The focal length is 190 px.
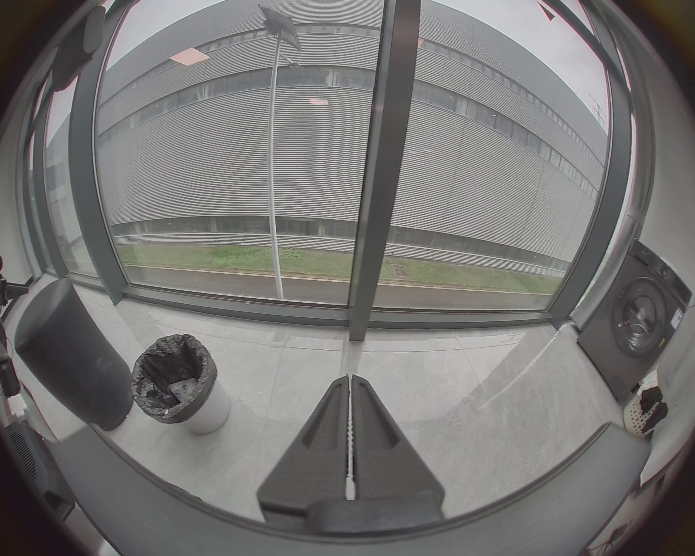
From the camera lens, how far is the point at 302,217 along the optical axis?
657mm

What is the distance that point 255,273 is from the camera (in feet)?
2.566

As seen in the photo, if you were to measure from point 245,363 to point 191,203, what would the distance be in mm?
663

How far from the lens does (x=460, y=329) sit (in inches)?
33.81

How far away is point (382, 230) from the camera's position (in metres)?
0.509

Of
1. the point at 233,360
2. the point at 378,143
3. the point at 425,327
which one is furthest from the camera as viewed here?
the point at 425,327

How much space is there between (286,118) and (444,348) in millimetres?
1066

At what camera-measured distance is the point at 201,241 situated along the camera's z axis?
0.688 m

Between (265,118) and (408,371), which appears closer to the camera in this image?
(265,118)

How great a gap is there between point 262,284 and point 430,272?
2.461 ft

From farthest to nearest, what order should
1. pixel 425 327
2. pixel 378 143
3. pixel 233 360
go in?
pixel 425 327 → pixel 233 360 → pixel 378 143

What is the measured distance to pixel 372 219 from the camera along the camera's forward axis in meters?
0.495

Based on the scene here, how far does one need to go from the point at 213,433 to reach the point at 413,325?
879mm

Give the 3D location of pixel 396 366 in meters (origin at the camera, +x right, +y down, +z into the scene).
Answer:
(0.192, 0.333, 0.673)

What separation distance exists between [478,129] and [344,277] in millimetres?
771

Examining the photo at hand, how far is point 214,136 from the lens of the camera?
1.543 feet

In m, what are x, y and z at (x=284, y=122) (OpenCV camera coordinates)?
(-0.197, -0.500, 0.473)

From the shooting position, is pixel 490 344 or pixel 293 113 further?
pixel 490 344

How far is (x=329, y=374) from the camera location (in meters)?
0.625

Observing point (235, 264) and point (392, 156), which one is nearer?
point (392, 156)

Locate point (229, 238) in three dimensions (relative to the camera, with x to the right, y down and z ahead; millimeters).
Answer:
(-478, -169, 689)

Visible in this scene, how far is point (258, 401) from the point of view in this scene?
50.9 cm

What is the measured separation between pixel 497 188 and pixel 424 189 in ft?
1.060
